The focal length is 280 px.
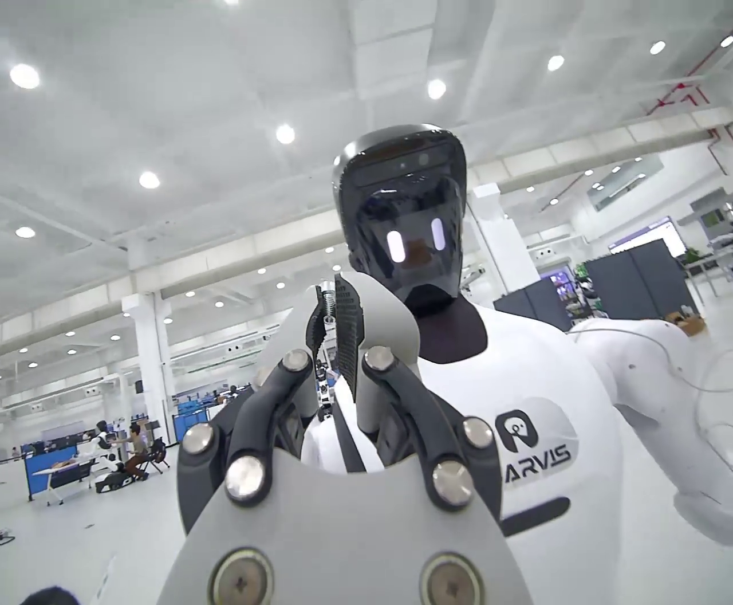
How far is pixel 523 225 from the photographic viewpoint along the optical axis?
6249 millimetres

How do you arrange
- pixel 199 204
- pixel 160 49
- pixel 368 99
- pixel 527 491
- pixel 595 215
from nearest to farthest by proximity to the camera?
pixel 527 491, pixel 160 49, pixel 368 99, pixel 199 204, pixel 595 215

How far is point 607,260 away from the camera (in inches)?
122.13

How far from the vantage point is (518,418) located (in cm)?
23.0

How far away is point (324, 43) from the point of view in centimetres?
286.5

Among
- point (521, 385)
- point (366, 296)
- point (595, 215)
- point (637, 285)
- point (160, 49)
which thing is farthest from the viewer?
point (595, 215)

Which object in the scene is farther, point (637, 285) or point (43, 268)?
point (43, 268)

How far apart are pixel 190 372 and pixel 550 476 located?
728.6 cm

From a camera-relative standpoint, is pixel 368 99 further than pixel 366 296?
Yes

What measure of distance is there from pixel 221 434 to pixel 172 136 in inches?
171.37

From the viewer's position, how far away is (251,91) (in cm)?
311.3

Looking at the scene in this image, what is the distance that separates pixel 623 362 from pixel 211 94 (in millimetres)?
4048

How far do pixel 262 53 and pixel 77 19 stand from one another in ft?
5.285

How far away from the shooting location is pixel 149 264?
5206mm

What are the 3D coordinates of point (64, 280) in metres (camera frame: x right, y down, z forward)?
(-5.386, -0.239, 4.961)

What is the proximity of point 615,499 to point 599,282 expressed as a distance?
4.041 meters

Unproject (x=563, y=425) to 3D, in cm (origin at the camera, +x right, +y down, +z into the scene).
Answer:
(18.5, 11.5, 22.4)

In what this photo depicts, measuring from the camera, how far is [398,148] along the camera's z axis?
28.2 centimetres

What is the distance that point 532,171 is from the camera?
4.882m

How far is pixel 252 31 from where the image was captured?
2.591 metres

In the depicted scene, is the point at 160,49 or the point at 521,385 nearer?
the point at 521,385

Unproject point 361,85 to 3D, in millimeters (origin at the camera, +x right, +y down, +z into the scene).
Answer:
(128, -2645, 3401)

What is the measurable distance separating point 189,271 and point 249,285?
129.2 cm
